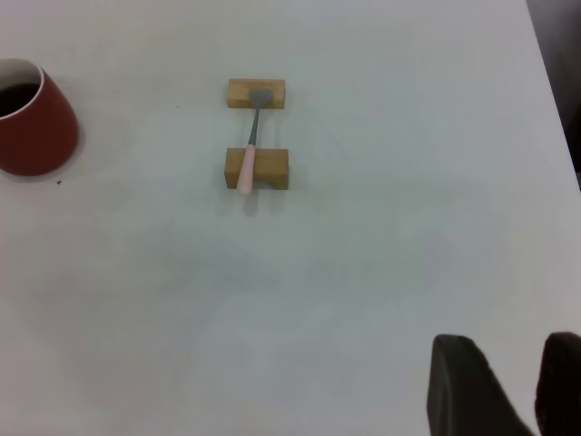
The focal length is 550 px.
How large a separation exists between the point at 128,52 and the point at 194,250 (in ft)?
0.92

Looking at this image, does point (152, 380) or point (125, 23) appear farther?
point (125, 23)

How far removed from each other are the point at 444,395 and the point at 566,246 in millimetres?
480

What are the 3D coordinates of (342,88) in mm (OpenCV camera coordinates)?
(65, -152, 627)

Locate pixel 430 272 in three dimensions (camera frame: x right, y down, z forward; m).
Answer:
(0.134, 0.046, 0.510)

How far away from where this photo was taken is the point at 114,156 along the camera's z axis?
57.5 cm

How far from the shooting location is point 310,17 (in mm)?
686

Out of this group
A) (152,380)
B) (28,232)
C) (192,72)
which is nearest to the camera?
(152,380)

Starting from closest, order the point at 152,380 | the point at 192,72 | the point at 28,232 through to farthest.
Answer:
the point at 152,380
the point at 28,232
the point at 192,72

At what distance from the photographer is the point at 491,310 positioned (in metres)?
0.49

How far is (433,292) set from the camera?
0.50 meters

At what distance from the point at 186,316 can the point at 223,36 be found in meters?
0.36

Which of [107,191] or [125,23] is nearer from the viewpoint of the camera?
[107,191]

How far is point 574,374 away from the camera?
0.11 meters

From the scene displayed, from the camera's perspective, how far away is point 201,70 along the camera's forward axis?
640mm

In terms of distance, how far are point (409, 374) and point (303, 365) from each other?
0.09 meters

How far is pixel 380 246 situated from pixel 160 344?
0.22 metres

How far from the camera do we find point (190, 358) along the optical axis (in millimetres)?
467

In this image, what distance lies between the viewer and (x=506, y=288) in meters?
0.50

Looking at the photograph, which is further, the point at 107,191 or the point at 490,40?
the point at 490,40

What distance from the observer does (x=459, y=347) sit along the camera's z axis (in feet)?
0.38

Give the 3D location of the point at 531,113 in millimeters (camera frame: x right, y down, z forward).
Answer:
(268, -119, 609)

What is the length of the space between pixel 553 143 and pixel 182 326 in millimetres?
424
